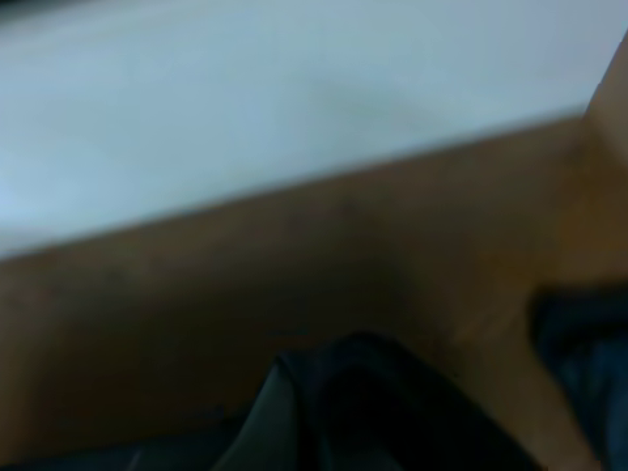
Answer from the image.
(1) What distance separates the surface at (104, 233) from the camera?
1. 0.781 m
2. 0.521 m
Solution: 1
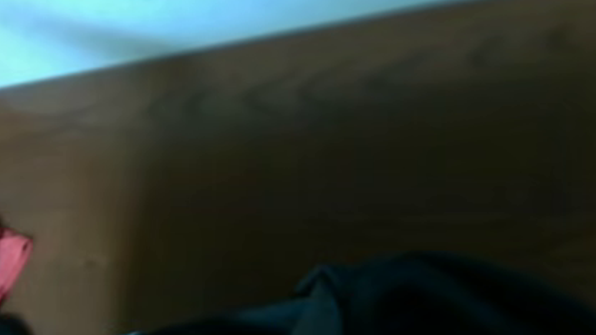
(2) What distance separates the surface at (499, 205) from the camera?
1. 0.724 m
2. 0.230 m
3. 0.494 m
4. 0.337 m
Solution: 3
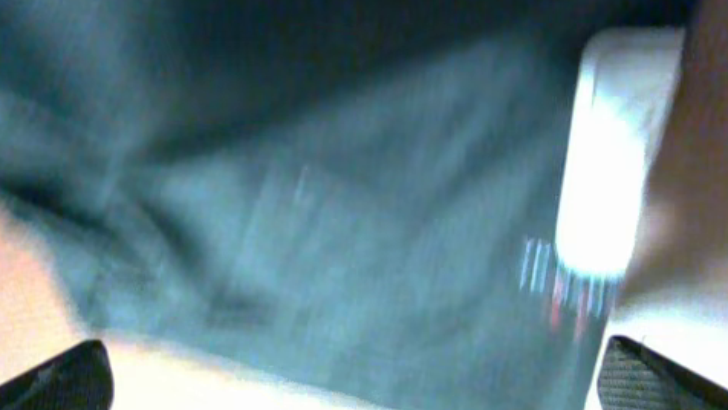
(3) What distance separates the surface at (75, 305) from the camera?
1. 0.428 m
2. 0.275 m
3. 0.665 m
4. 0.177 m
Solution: 4
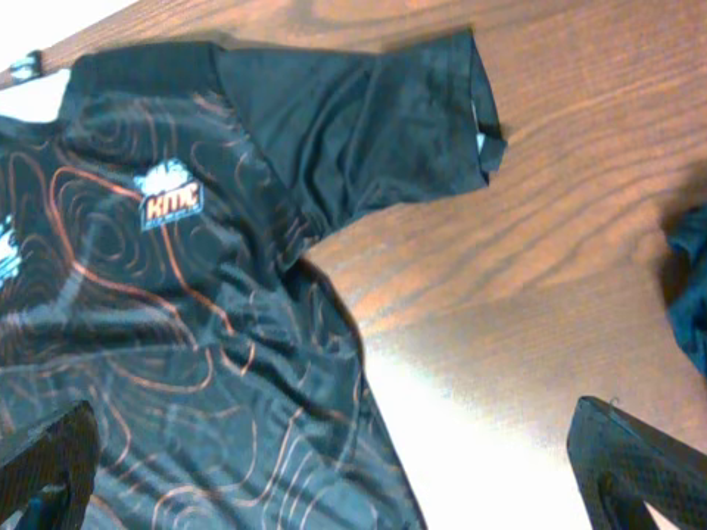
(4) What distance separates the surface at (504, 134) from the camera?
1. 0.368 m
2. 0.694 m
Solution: 1
